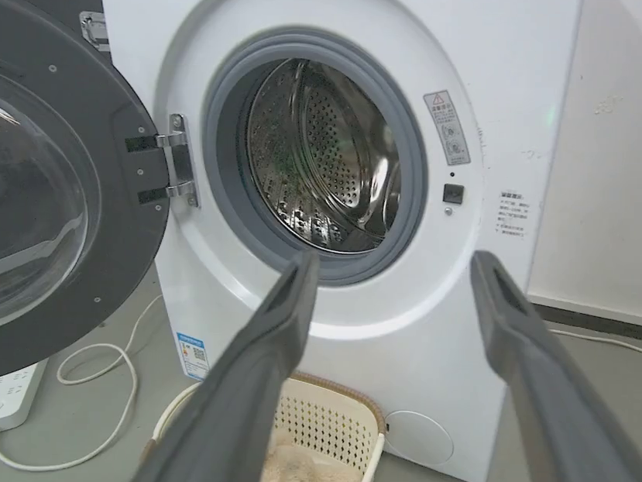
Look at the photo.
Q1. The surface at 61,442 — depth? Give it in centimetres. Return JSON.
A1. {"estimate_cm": 74.0}

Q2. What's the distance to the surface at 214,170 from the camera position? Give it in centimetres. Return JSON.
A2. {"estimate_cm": 59.4}

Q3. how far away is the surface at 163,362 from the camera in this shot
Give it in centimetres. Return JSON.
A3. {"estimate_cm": 91.8}

